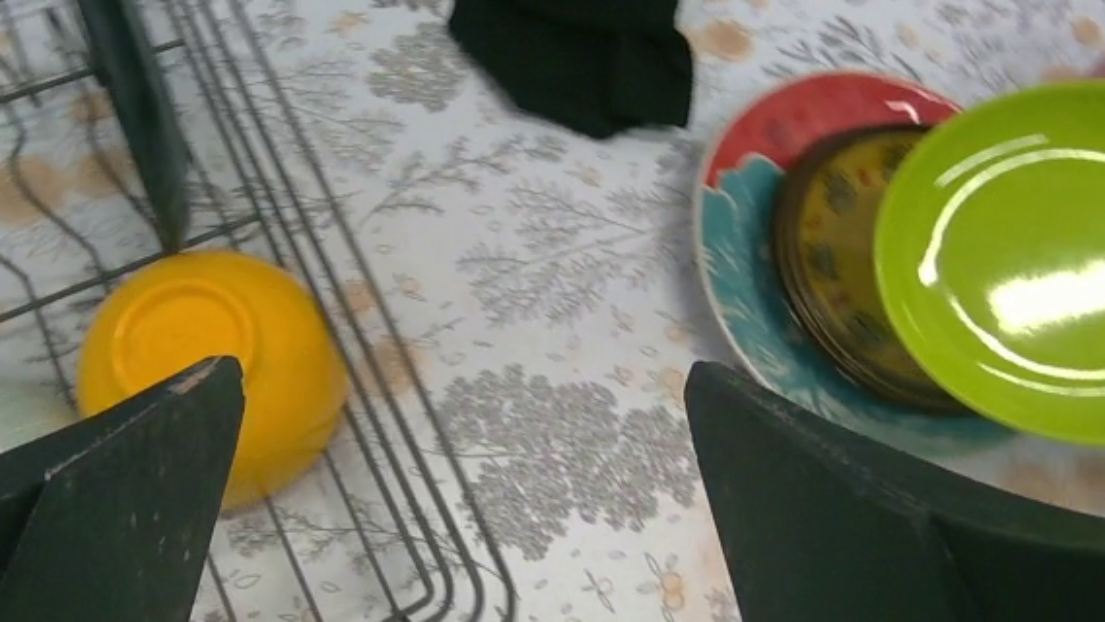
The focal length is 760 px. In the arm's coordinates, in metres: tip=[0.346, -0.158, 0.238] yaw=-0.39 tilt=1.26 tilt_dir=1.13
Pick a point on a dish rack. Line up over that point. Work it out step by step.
Dish rack: at (358, 595)
Where the gripper would land: (399, 500)
Offset right in the image ≈ -0.016 m
Offset up in the image ≈ -0.041 m
Image right, in the arm's axes = (cos(yaw), sin(yaw)) = (cos(-0.39), sin(-0.39)) = (0.925, -0.380)
Image up, in the arm's axes = (-sin(yaw), cos(yaw)) = (0.380, 0.925)
Move = offset right × image right + offset up × image up = -0.016 × (0.925, -0.380) + (-0.041) × (0.380, 0.925) = (-0.030, -0.032) m
New position = tip + move = (0.346, -0.158) + (-0.030, -0.032) = (0.316, -0.190) m
Length of the move = √((-0.030)² + (-0.032)²) = 0.044 m
Lined up already (within 0.02 m)? 0.044 ≥ 0.02, so no
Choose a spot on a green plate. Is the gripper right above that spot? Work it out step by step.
Green plate: at (993, 216)
Where the gripper would land: (399, 500)
Offset right in the image ≈ 0.254 m
Offset up in the image ≈ 0.116 m
Image right, in the arm's axes = (cos(yaw), sin(yaw)) = (cos(-0.39), sin(-0.39)) = (0.925, -0.380)
Image up, in the arm's axes = (-sin(yaw), cos(yaw)) = (0.380, 0.925)
Move = offset right × image right + offset up × image up = 0.254 × (0.925, -0.380) + 0.116 × (0.380, 0.925) = (0.279, 0.011) m
New position = tip + move = (0.346, -0.158) + (0.279, 0.011) = (0.625, -0.147) m
Length of the move = √(0.279² + 0.011²) = 0.279 m
Lined up (within 0.02 m)? 0.279 ≥ 0.02, so no
